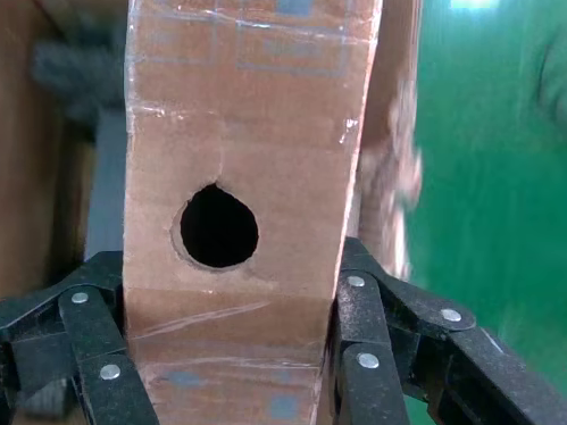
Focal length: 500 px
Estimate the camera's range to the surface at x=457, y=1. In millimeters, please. 495 millimeters
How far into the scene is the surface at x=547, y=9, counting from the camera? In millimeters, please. 509 millimeters
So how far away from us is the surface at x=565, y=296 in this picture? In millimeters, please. 542 millimeters
